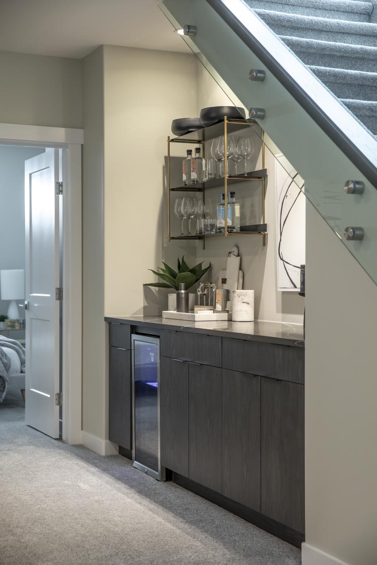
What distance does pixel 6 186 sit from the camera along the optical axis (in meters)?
8.23

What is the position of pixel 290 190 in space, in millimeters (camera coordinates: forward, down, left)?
(3764, -515, -570)

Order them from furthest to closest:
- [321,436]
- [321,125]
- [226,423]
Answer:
[226,423]
[321,436]
[321,125]

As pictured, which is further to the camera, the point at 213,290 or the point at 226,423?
the point at 213,290

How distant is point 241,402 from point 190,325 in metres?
0.69

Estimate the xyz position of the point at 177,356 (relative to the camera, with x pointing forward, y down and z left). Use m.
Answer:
(3.73, 0.41, 0.06)

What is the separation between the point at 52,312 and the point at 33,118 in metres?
1.41

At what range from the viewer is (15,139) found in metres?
4.68

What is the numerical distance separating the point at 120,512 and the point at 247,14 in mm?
2424

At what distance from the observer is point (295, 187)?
12.1ft

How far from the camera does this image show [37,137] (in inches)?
186

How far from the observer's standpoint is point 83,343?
4.88 metres

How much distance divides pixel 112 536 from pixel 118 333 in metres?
1.58

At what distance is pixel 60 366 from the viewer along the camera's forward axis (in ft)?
16.5

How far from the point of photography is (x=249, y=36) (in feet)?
7.31

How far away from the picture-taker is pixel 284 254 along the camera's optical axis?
384cm

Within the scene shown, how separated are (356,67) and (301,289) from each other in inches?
42.5

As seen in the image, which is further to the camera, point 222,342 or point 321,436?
point 222,342

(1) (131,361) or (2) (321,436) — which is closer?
(2) (321,436)

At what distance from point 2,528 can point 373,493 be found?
1.79 metres

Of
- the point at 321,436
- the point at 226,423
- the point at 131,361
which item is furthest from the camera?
the point at 131,361

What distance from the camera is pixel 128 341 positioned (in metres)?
4.31

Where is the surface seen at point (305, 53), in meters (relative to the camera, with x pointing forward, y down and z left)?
(3.03, -1.03, -0.53)
